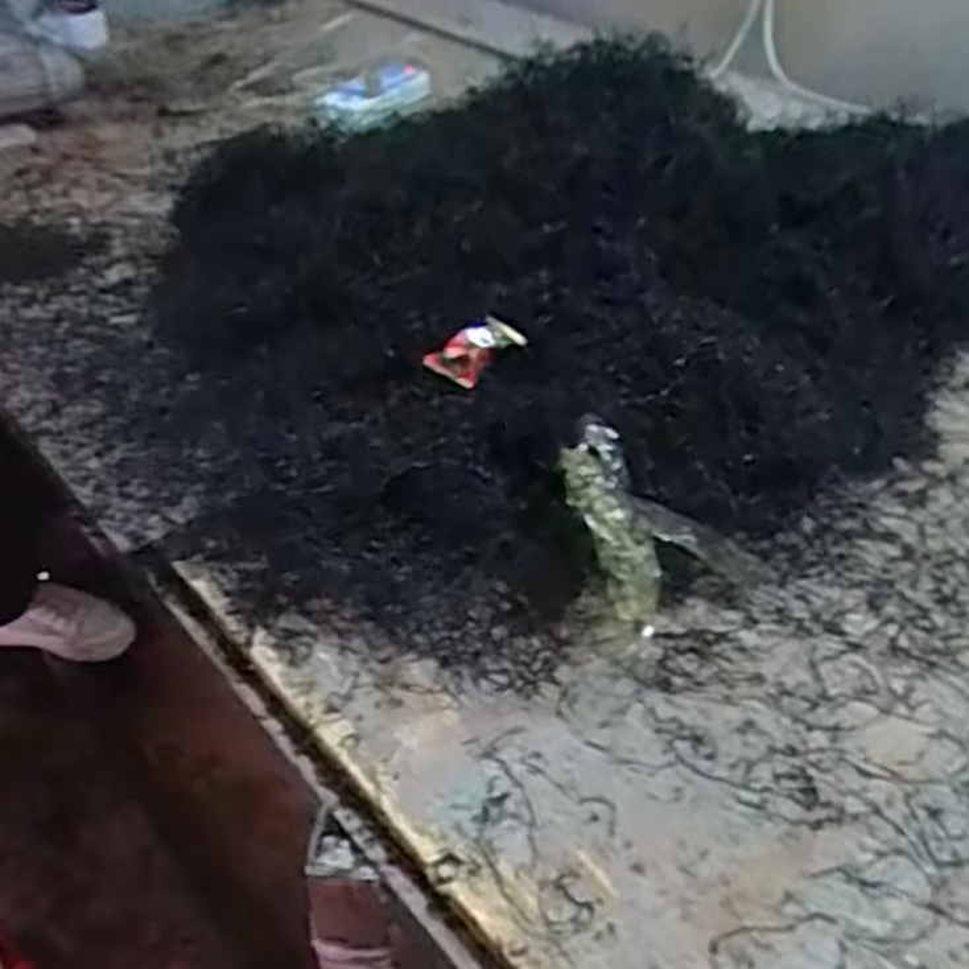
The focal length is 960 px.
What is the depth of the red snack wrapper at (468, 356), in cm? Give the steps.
Endpoints: (442, 377), (507, 324)
Physical size ≈ 5.6 cm
Size in the image = √((507 − 442)² + (377 − 324)²) = 84 px
Depth = focal length × physical size / size in the image = 960 × 5.6 / 84 = 64.0 cm
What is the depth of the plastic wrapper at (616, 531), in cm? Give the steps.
Endpoints: (581, 422), (649, 616)
Physical size ≈ 11.5 cm
Size in the image = √((649 − 581)² + (616 − 422)²) = 206 px
Depth = focal length × physical size / size in the image = 960 × 11.5 / 206 = 53.6 cm
